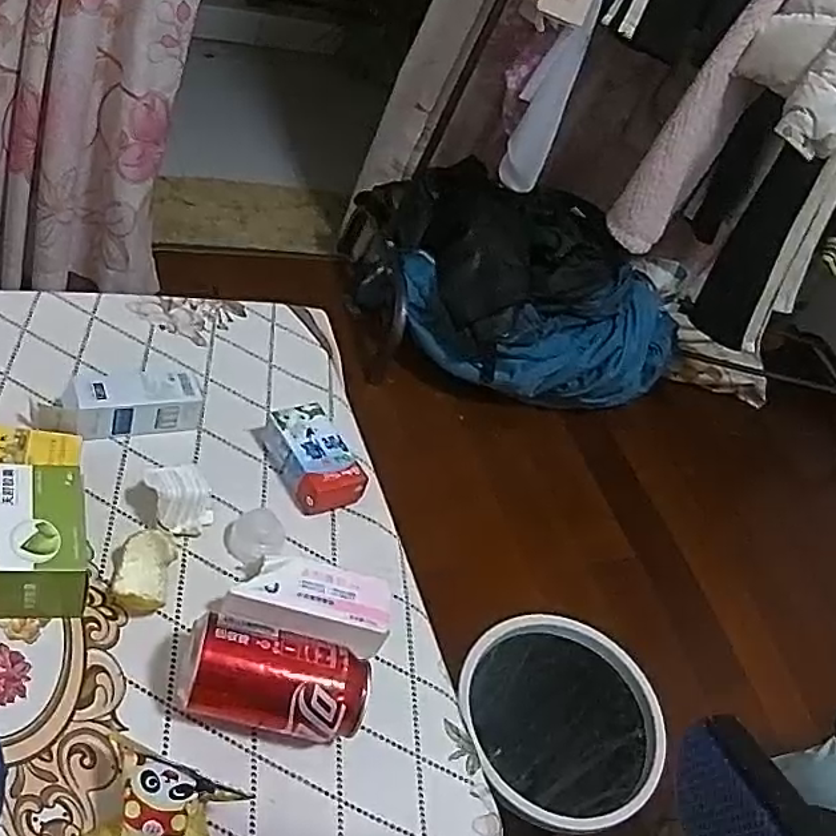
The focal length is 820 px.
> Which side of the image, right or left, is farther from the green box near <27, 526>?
right
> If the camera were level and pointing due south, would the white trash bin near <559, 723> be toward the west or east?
west
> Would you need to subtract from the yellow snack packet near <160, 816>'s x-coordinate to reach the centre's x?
no
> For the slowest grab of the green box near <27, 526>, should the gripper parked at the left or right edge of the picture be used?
right
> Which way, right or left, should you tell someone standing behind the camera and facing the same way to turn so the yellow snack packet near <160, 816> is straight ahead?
left
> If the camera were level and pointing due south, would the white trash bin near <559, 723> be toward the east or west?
west
